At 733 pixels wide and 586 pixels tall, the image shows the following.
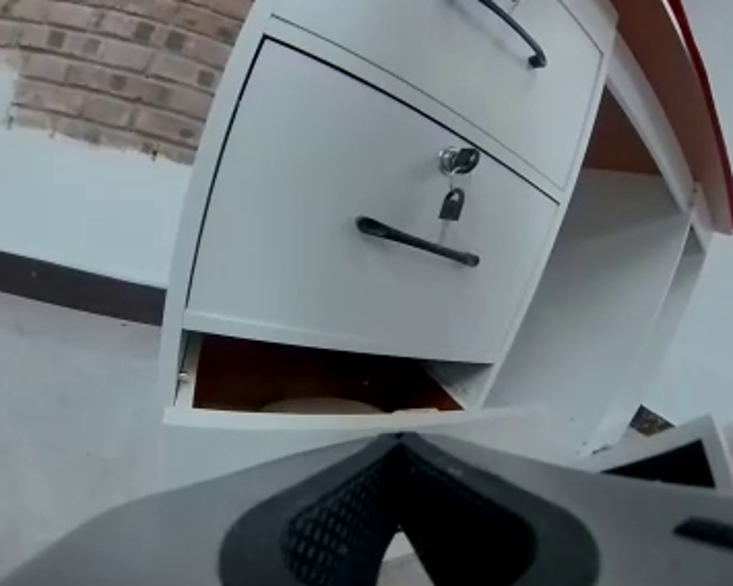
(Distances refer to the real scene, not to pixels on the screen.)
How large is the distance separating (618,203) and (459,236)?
2.232ft

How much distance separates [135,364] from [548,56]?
767 millimetres

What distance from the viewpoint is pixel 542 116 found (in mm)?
233

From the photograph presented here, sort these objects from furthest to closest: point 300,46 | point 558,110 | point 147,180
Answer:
point 147,180 → point 558,110 → point 300,46

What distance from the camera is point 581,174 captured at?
28.01 inches

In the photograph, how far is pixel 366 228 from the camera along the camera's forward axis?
0.661 feet

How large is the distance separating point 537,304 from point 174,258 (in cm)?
85.8

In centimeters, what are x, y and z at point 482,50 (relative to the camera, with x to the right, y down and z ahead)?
(8.6, -18.7, 19.2)

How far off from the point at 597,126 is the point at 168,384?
0.72m

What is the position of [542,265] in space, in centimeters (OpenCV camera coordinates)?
(18.4, -2.9, 29.8)

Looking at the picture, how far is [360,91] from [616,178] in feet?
2.59

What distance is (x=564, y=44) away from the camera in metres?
0.21

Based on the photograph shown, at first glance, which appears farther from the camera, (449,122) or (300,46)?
(449,122)

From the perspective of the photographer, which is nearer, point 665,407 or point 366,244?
point 366,244

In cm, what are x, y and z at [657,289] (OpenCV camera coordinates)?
(63.3, -0.3, 52.0)

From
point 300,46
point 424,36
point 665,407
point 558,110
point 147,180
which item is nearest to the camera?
point 300,46

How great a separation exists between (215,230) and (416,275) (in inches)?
5.80

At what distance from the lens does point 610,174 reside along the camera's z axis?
0.64m

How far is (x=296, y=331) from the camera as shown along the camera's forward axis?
219mm

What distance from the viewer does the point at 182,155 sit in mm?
600

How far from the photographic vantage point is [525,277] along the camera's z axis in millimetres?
296

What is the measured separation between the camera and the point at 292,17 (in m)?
0.14

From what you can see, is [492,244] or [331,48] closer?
[331,48]
